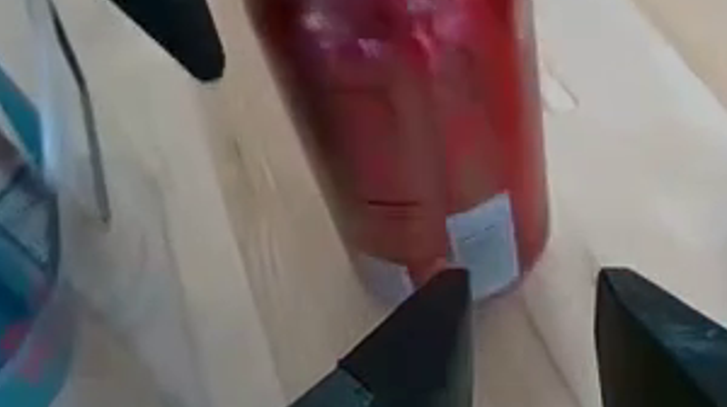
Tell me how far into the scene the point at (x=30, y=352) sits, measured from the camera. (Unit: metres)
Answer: 0.172 metres
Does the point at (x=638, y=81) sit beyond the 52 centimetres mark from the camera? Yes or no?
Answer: no
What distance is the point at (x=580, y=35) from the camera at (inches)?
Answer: 11.8 inches
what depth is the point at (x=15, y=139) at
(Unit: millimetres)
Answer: 201 millimetres
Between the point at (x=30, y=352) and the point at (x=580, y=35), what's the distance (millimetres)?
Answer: 221 millimetres
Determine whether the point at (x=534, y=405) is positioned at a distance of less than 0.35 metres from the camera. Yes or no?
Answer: yes
